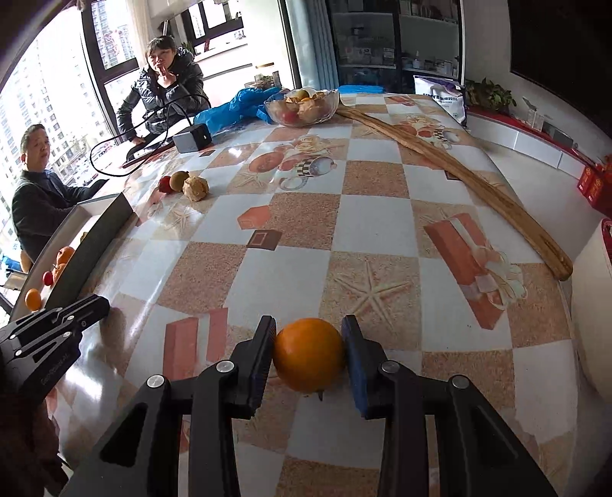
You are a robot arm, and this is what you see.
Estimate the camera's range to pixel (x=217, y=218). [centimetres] approximately 20.9 cm
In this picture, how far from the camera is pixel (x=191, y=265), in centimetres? approximately 17.6 cm
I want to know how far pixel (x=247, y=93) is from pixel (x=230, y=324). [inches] approximately 17.4 in
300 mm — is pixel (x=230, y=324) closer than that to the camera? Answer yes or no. yes
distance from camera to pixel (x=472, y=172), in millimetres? approximately 188 mm
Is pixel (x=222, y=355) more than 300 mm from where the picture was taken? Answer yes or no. no
